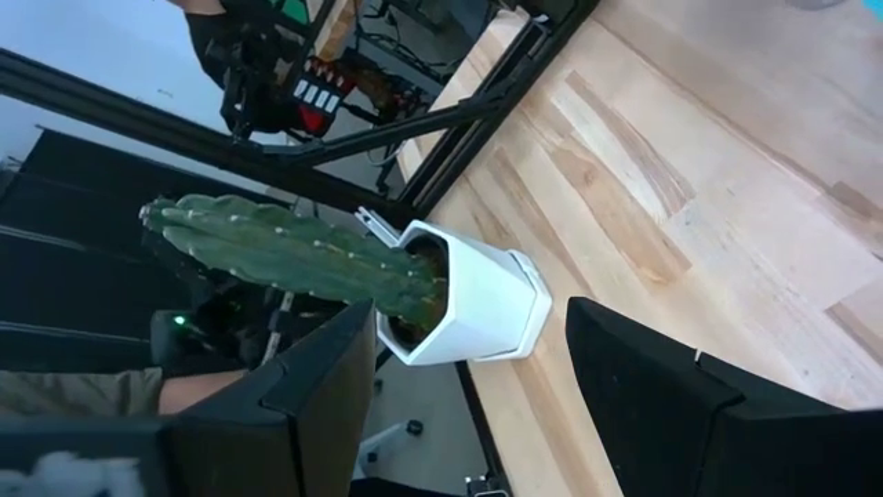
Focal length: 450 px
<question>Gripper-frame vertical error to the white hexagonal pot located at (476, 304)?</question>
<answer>Down by 13.9 cm.</answer>
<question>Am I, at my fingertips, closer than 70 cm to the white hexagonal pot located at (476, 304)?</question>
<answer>Yes.</answer>
